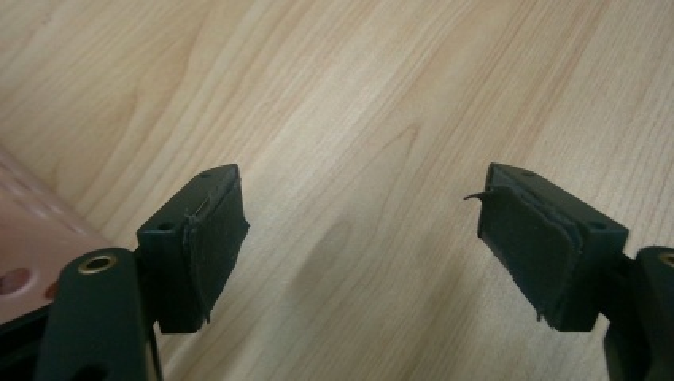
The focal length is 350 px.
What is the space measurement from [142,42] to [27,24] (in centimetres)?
8.6

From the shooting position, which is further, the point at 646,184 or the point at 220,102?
the point at 220,102

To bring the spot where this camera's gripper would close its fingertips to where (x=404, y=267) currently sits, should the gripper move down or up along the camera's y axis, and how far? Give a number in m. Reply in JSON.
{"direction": "down", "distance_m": 0.020}

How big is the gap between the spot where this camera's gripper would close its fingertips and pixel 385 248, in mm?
18

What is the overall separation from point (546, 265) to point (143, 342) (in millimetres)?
79

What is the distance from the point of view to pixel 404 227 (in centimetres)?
12.3

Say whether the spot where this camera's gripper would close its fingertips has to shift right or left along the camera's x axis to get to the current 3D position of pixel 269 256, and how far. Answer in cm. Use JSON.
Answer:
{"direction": "left", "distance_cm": 3.5}

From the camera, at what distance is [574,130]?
129 millimetres

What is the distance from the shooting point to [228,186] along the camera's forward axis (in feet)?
0.29

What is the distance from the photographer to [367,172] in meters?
0.13

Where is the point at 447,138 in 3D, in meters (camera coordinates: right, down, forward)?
(0.044, -0.020, 0.134)

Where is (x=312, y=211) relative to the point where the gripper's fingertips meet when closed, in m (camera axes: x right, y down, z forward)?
(-0.019, 0.002, 0.018)

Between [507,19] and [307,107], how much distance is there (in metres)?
0.10

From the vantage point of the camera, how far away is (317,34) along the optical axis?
168 millimetres

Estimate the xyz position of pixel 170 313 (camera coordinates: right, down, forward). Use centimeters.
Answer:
(-3.4, 2.6, 7.1)

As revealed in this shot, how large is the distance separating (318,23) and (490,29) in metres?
0.08

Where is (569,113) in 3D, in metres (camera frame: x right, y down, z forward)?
(0.090, -0.030, 0.132)

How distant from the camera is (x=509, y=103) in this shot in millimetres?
137

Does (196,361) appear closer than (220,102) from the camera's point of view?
Yes

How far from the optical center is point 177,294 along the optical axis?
0.229 ft

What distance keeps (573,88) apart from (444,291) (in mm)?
97

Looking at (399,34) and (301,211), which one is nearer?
(301,211)

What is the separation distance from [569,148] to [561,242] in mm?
74

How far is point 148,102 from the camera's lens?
0.545 feet

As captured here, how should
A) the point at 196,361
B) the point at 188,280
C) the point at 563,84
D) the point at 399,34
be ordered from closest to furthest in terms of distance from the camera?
the point at 188,280, the point at 196,361, the point at 563,84, the point at 399,34

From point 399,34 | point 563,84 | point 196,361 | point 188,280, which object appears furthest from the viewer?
point 399,34

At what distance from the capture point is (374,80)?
151 millimetres
